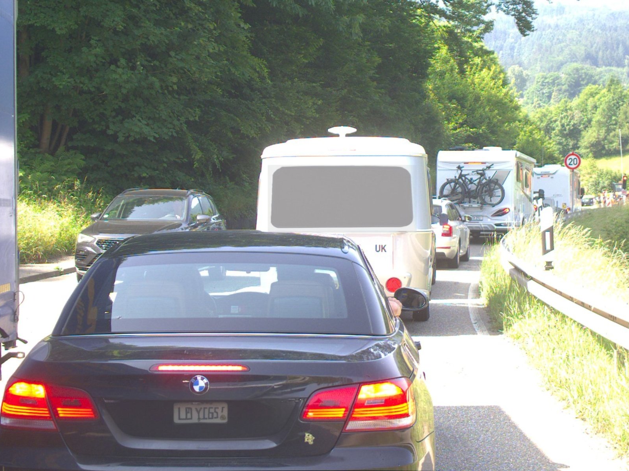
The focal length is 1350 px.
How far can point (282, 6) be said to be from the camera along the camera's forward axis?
44612mm

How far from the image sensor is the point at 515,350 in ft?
44.5

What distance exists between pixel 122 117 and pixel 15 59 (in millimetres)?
26304

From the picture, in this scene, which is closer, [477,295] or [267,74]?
[477,295]

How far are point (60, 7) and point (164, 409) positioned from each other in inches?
1141

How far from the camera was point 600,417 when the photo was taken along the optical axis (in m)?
8.81

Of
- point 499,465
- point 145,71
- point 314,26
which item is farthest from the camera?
point 314,26

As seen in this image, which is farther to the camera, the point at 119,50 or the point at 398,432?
the point at 119,50

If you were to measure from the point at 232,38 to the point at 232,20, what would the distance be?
1.22 meters

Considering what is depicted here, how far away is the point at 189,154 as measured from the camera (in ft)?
120

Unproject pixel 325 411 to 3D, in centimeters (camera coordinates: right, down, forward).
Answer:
(4, 61, 470)

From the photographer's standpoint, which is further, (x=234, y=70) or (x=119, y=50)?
(x=234, y=70)

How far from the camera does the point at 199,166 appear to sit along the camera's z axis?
3941cm

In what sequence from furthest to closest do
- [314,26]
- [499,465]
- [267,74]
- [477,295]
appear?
1. [314,26]
2. [267,74]
3. [477,295]
4. [499,465]

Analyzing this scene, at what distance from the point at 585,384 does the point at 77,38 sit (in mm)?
26273

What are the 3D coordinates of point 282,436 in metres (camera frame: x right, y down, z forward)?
(-0.11, 0.70, 4.71)

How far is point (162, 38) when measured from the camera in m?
33.2

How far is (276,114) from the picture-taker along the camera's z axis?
4251cm

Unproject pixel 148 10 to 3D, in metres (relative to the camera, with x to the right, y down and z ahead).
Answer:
(-4.11, -5.53, 33.20)

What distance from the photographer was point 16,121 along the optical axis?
8692 millimetres

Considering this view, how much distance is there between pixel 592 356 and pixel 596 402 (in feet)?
5.61

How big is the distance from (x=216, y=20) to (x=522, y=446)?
2980 cm

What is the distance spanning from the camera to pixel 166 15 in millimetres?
34007
